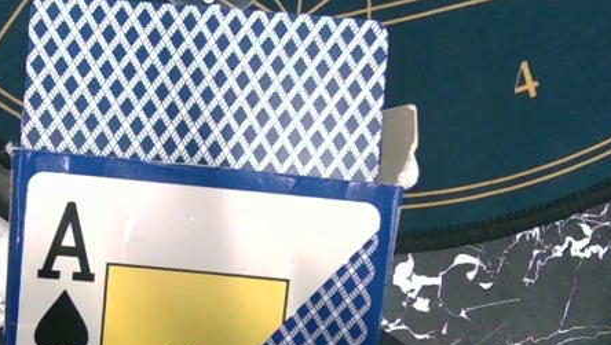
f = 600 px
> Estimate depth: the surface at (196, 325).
10 cm
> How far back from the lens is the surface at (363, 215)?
10 cm
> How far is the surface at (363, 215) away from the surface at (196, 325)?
3 cm
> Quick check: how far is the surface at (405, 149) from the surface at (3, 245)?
16 cm
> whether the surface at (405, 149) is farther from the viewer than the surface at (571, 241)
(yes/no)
No
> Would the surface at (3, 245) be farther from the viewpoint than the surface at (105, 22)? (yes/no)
Yes
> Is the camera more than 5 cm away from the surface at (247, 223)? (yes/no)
Yes
